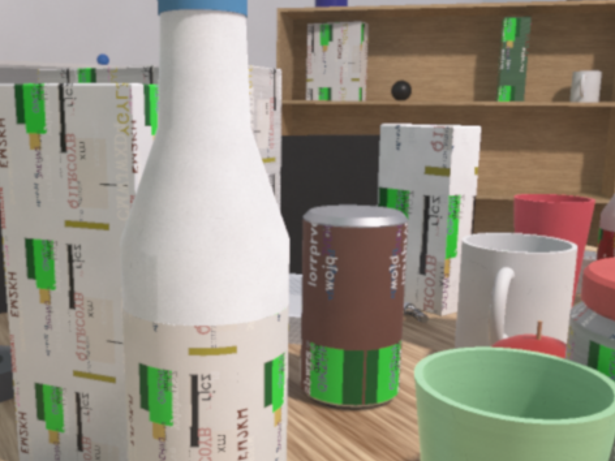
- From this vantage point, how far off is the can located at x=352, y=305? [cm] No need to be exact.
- About 41 centimeters.
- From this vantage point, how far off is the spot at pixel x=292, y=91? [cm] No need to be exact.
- About 205 centimeters.
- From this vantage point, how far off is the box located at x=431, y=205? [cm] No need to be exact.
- About 63 centimeters.
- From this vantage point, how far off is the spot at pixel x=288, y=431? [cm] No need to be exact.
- About 40 centimeters.
